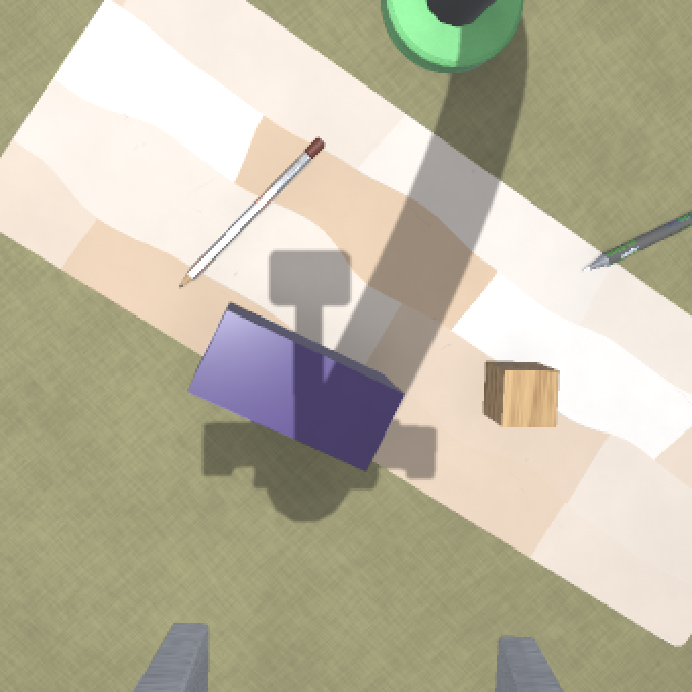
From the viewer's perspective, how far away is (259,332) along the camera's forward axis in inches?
16.24

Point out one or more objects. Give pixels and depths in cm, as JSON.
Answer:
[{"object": "block", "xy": [296, 387], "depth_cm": 41.9}, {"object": "cube", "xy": [522, 393], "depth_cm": 46.9}, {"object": "pen", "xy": [656, 235], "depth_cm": 49.5}, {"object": "pencil", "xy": [253, 210], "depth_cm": 46.0}]

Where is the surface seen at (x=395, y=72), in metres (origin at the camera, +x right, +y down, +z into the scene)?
(0.032, -0.179, 0.468)

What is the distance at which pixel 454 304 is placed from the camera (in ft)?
1.616

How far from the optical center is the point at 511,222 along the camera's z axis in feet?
1.609

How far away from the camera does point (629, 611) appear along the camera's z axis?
21.28 inches

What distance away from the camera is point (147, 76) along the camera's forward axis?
447 mm

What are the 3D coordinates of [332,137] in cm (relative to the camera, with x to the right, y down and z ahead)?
(-0.9, -13.6, 46.7)

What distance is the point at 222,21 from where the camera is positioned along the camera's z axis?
0.448m

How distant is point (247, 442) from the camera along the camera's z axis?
48.8 cm

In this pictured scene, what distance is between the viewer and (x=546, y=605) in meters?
0.533
